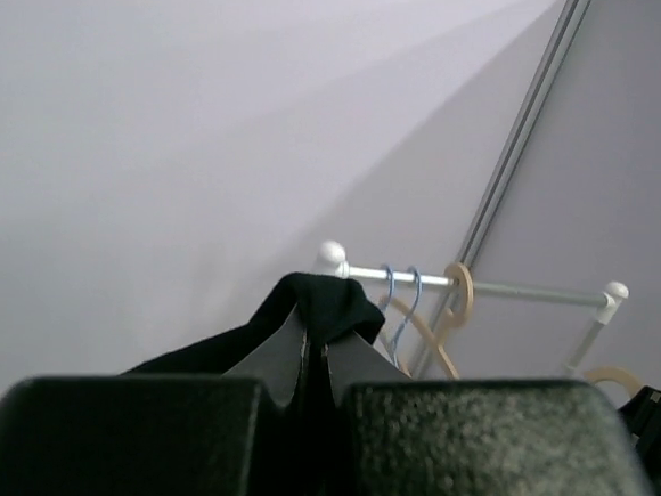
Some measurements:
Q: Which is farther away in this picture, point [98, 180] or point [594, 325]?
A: Point [594, 325] is further away.
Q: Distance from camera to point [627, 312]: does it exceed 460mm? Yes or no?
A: Yes
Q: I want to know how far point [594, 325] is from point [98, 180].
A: About 723mm apart.
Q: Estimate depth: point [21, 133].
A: The depth is 450mm.
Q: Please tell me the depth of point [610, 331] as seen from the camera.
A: 731mm or so.
